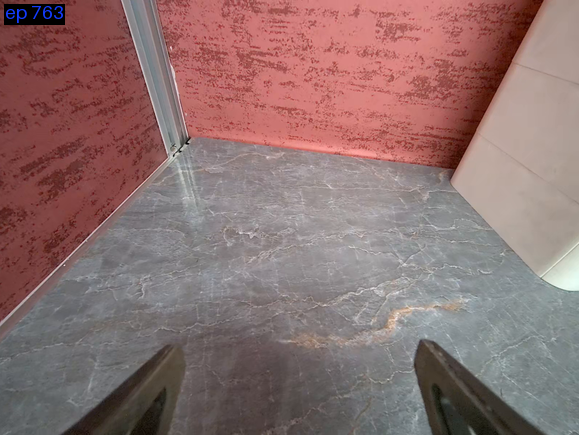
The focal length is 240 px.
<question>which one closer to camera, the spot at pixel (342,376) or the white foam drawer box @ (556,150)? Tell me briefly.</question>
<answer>The spot at pixel (342,376), by the look of it.</answer>
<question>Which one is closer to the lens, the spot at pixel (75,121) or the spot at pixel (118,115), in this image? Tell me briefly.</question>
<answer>That would be the spot at pixel (75,121).</answer>
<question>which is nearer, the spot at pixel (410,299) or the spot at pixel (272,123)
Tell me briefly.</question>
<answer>The spot at pixel (410,299) is nearer the lens.</answer>
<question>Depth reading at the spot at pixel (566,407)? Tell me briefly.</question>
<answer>Roughly 16.8 cm.</answer>
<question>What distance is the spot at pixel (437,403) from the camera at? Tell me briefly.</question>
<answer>Depth: 8.1 cm.</answer>
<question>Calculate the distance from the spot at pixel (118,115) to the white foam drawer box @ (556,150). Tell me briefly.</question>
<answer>Close to 52.4 cm.</answer>
